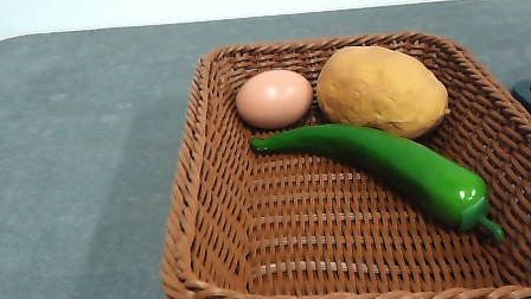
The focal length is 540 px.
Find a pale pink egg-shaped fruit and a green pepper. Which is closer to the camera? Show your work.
Pale pink egg-shaped fruit: at (273, 99), depth ≈ 39.2 cm
Green pepper: at (395, 166), depth ≈ 31.7 cm
Compare the depths: 31.7 < 39.2
Closer: green pepper
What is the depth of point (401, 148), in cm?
32.3
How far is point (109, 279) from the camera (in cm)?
30.2
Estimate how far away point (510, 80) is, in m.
0.486
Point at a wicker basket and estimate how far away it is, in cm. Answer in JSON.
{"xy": [229, 199], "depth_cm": 31.1}
